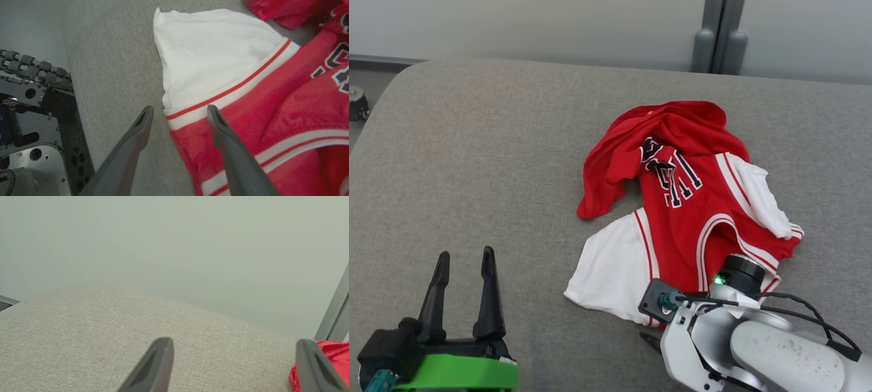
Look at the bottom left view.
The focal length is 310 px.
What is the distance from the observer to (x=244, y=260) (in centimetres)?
76.9

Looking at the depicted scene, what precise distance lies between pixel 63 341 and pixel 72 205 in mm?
582

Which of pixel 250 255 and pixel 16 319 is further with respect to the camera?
pixel 250 255

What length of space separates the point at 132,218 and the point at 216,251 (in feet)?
0.75

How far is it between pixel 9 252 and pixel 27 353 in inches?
28.66

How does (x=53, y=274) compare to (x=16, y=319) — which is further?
(x=53, y=274)

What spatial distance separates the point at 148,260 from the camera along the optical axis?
2.785 ft

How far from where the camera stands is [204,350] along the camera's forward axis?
38.6cm

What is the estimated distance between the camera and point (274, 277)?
0.76 meters

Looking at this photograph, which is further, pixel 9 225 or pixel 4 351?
pixel 9 225

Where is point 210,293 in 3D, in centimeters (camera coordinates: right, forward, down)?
(9.8, 82.7, -0.1)

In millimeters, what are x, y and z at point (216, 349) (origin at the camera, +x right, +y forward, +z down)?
(55, 395, 73)

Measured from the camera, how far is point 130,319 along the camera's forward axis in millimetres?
438

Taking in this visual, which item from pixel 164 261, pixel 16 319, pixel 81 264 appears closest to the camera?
pixel 16 319

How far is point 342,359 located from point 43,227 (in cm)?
84.5

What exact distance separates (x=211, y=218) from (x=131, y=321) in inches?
16.67

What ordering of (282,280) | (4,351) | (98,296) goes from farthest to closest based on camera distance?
1. (282,280)
2. (98,296)
3. (4,351)

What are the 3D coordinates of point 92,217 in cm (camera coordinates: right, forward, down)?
(-20.6, 85.6, -19.4)

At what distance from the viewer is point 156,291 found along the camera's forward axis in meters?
0.87

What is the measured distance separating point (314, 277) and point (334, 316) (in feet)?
0.41

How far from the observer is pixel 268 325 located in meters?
0.80

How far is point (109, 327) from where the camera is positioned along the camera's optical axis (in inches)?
16.03

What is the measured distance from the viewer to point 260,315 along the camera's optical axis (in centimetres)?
80.3
